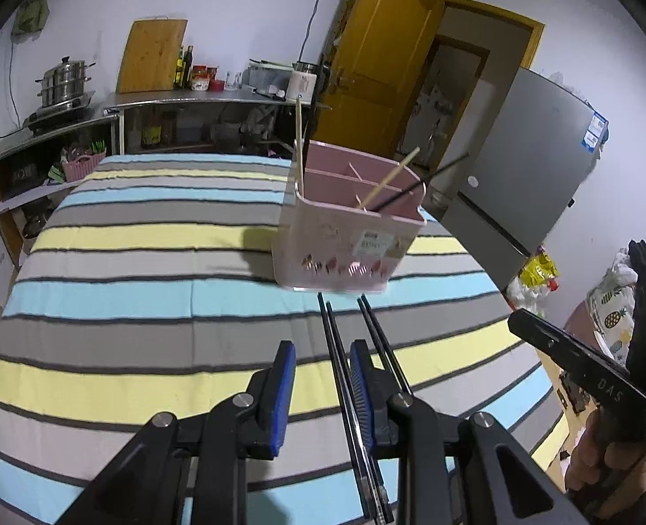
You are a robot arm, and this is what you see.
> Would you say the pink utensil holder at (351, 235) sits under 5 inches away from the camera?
no
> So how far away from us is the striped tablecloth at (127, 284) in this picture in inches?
9.0
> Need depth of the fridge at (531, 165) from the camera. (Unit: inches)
33.6
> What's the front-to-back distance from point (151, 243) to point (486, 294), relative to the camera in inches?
4.6
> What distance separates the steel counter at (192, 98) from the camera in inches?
35.8
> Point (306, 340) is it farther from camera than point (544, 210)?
no
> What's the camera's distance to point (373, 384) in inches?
3.3
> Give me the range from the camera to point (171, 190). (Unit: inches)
14.6
